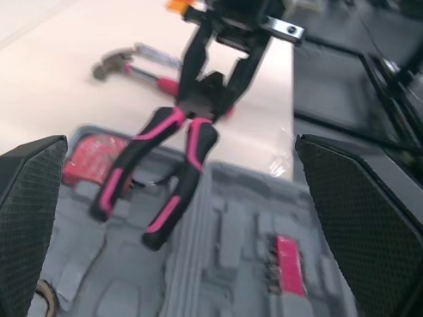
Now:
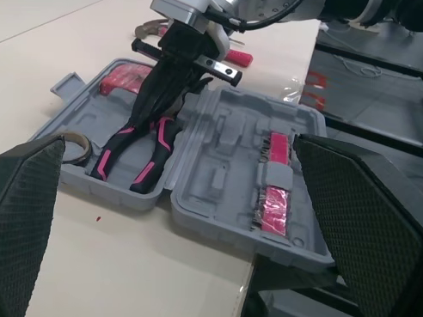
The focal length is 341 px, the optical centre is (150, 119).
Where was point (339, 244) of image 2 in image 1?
on the gripper
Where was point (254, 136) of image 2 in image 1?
[256, 240]
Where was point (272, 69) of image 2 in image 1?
[256, 115]
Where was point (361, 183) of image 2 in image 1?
on the gripper
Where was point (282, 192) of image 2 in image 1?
out of view
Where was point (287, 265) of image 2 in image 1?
out of view
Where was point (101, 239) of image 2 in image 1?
out of view
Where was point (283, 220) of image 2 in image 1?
out of view
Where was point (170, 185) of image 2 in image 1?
out of view
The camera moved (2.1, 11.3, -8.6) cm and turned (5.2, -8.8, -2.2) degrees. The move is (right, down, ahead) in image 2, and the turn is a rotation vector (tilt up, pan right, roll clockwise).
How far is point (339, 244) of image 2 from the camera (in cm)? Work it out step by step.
Same point in image 1: it moves with the camera, so can't triangulate
Estimated depth ~ 7.9 cm
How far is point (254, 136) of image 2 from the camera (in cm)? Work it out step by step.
Same point in image 1: (256, 240)
Lens distortion: small
Corrected for the turn = (256, 240) rotated by (-5.2, 8.8, 2.2) degrees = (317, 291)
Disparity in y = 291 - 136 = 155 px
Pixels from centre = 291 - 119 = 172 px
Depth = (focal length * move down - pixels from centre * move ahead) / disparity = (341 * 11.3 - 172 * (-8.6)) / 155 = (3853.3 - (-1479.2)) / 155 = 5332.5 / 155 = 34.4 cm
